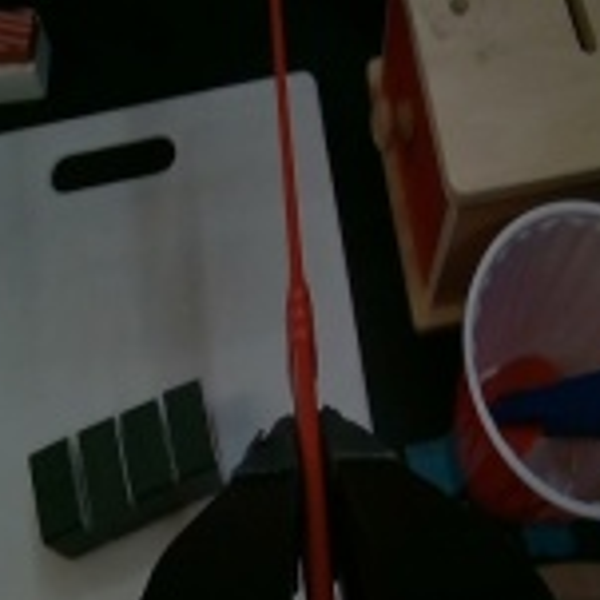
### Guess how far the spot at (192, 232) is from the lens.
Roughly 39.7 centimetres.

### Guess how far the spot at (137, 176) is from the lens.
Roughly 41.3 centimetres.

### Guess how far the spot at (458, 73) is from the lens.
Roughly 29.3 centimetres.

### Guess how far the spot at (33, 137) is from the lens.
Roughly 42.5 centimetres.

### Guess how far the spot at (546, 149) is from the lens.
Roughly 27.9 centimetres.

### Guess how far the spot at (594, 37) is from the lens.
Roughly 30.0 centimetres.

